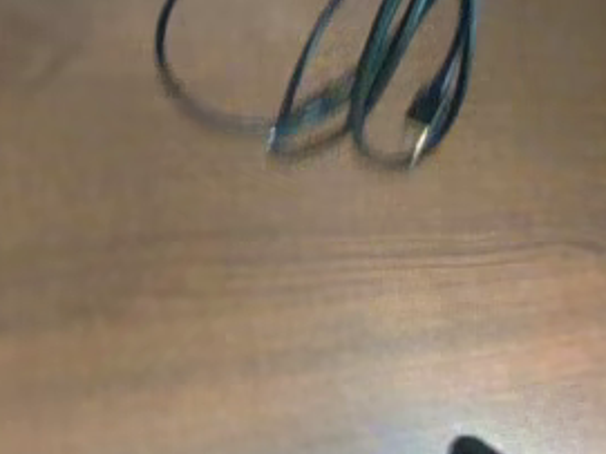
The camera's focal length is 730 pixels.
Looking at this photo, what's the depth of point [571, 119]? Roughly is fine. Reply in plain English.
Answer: In camera coordinates, point [571, 119] has a depth of 71 cm.
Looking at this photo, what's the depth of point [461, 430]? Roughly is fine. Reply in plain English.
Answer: In camera coordinates, point [461, 430] has a depth of 56 cm.
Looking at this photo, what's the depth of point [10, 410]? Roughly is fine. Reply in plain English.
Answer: In camera coordinates, point [10, 410] has a depth of 42 cm.
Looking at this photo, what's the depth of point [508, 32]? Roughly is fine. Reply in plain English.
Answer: In camera coordinates, point [508, 32] has a depth of 70 cm.
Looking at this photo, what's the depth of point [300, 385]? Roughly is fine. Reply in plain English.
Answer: In camera coordinates, point [300, 385] has a depth of 51 cm.
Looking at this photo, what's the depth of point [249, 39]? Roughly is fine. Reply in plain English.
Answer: In camera coordinates, point [249, 39] has a depth of 57 cm.
